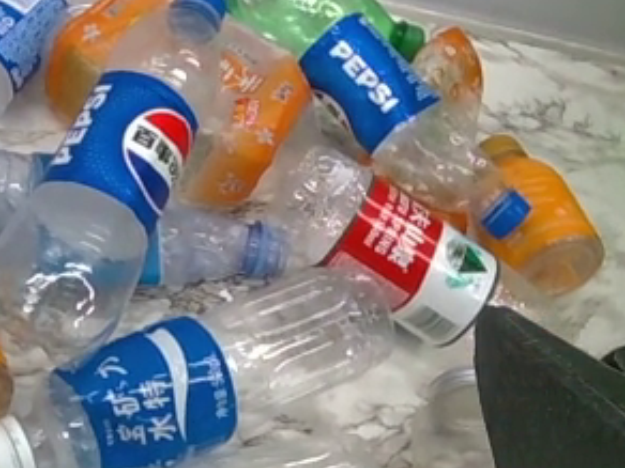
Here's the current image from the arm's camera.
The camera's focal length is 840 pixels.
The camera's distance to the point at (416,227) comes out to 467 mm.
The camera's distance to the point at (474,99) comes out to 630 mm.
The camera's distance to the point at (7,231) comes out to 361 mm.
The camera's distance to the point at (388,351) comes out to 482 mm.
